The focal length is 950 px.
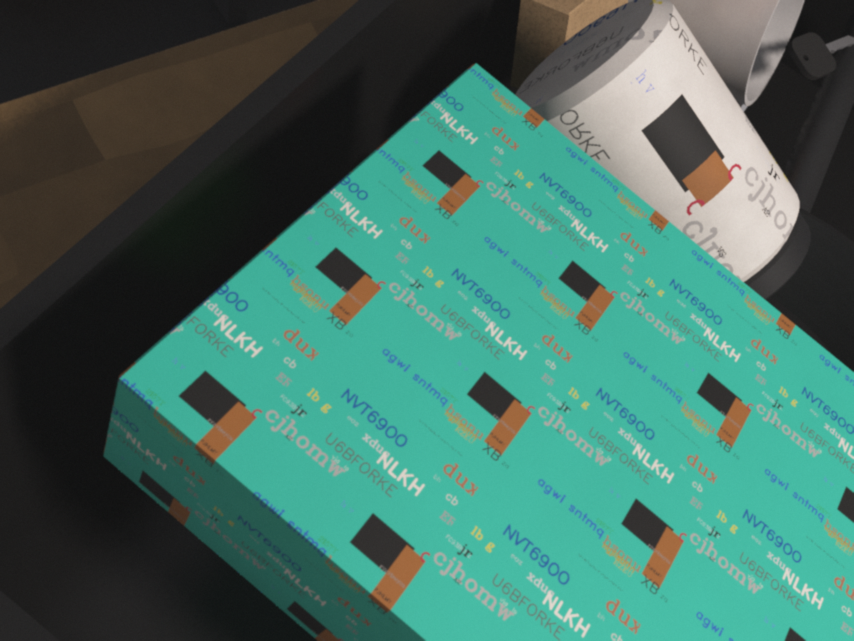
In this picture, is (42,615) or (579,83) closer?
(579,83)

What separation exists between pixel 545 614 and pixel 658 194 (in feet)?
0.695

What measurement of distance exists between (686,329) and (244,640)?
9.93 inches

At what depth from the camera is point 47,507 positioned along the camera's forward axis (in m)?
0.446

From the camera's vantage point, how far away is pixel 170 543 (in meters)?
0.456

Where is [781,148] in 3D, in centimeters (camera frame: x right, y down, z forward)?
(23.9, -11.5, 64.3)

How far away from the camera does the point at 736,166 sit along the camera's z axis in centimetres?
41.7

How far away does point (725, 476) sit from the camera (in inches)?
12.35

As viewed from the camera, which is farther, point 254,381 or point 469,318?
point 469,318

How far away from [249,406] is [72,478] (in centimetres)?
22.2

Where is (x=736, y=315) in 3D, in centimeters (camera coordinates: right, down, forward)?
(11.4, -0.2, 35.1)

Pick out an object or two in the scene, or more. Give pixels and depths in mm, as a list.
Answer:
- key (816,54): 556 mm

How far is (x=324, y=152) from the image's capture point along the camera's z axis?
45.8cm

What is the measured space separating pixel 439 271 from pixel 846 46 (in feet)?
1.277

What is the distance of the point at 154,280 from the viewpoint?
15.06 inches

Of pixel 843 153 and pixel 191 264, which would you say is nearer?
pixel 191 264

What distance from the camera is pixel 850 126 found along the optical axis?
665 millimetres

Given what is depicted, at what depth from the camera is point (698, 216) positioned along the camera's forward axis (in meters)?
0.418
